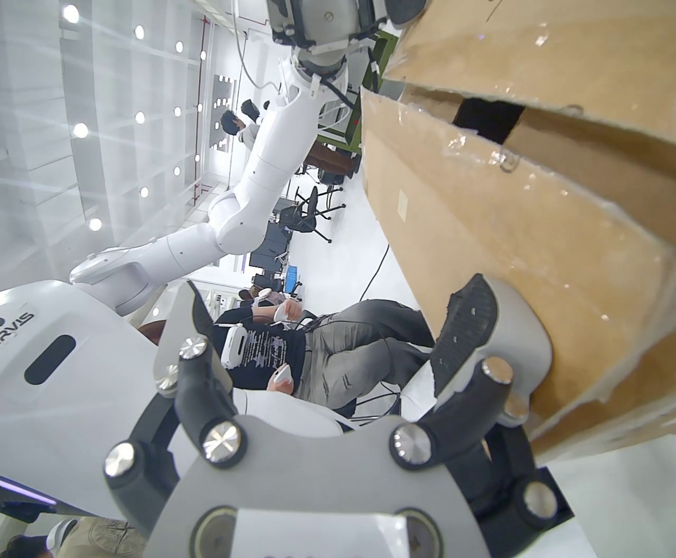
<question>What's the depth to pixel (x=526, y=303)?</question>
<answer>8.4cm.</answer>
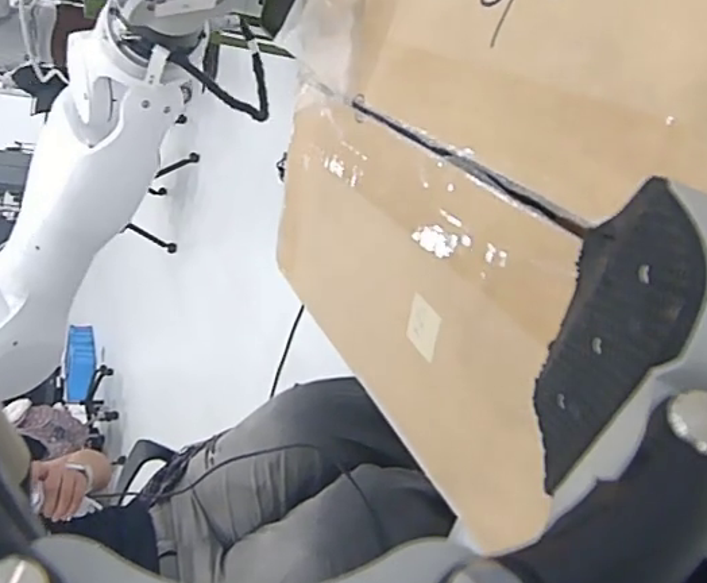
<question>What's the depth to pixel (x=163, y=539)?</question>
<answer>108.1cm.</answer>
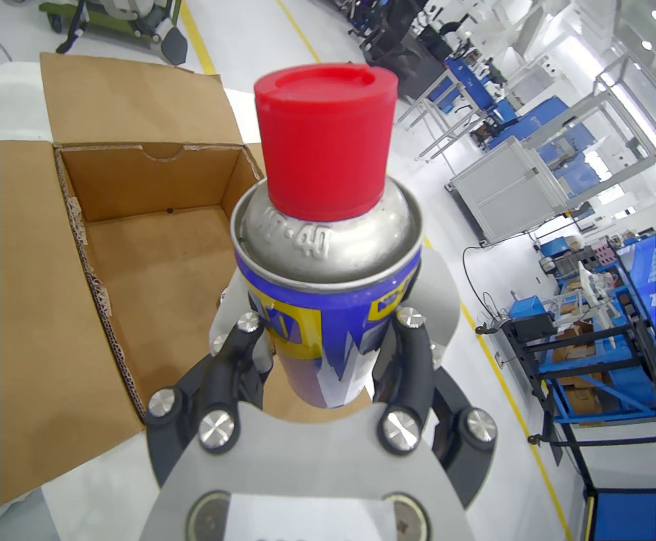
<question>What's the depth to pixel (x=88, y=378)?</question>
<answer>18.3cm.</answer>
